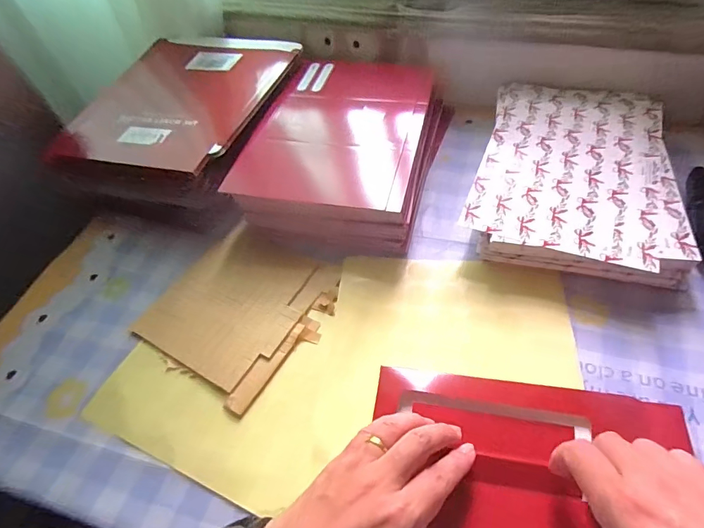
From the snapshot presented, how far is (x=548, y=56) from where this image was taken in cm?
51.4

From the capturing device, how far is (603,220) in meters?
0.37

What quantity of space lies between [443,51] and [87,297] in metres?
0.52

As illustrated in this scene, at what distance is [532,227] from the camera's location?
0.37 m

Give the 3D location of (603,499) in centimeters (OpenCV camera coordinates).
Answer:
(13.4, 12.5, 20.8)

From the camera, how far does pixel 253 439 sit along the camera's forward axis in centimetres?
33.8

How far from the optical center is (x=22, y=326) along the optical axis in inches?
17.34

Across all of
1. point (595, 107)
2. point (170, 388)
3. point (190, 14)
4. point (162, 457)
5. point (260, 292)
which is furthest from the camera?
point (190, 14)

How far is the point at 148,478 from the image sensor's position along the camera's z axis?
1.085ft

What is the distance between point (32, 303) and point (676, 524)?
0.56 meters

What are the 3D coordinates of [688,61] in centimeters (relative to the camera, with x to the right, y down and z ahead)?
(39.2, -23.5, 44.7)

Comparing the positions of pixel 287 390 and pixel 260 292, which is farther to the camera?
pixel 260 292

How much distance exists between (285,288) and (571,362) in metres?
0.27

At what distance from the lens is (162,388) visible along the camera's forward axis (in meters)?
0.38

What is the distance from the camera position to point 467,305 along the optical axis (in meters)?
0.38

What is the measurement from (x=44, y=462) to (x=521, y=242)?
44.0cm

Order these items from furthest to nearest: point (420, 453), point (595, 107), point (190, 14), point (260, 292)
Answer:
point (190, 14), point (595, 107), point (260, 292), point (420, 453)

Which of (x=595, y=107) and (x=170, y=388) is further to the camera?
(x=595, y=107)

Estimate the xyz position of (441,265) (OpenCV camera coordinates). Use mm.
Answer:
(92, 1, 414)

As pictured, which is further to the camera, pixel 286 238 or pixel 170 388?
pixel 286 238

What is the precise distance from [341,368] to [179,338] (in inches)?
6.27

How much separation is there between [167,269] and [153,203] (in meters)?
0.10

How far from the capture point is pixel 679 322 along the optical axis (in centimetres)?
33.9
